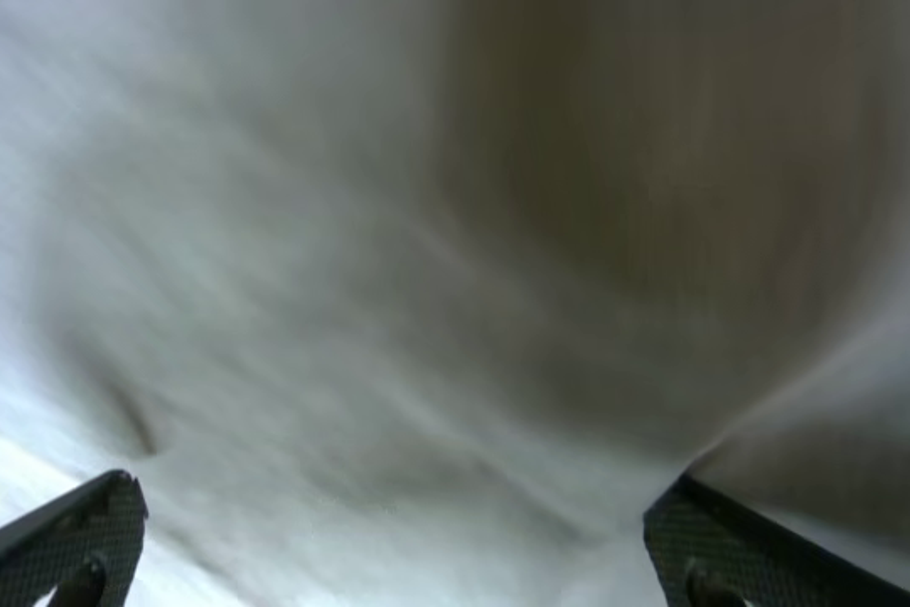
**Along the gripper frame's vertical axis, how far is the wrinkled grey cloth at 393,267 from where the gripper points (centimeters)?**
up: 4.1

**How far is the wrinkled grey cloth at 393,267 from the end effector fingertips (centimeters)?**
4.2

